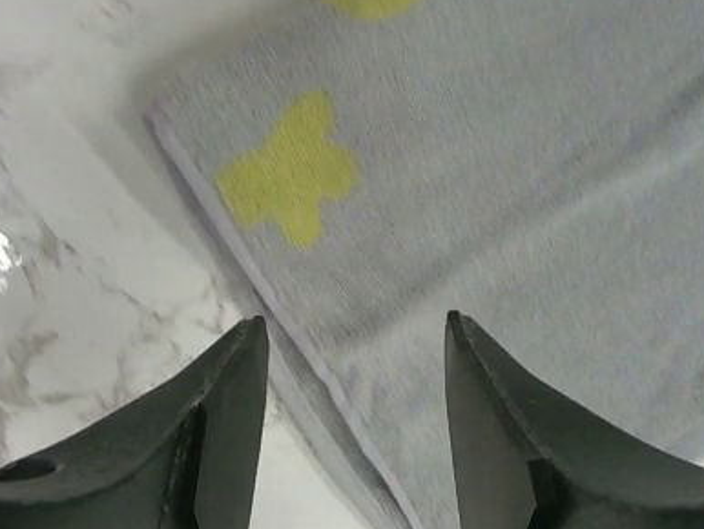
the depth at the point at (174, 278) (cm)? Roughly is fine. I'd say 21cm.
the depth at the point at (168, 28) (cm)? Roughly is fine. I'd say 19cm.
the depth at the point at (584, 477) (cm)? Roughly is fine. I'd say 7cm.
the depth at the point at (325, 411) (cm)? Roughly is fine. I'd say 24cm.
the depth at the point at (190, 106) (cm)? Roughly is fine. I'd say 18cm.
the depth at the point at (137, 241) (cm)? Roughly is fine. I'd say 20cm.
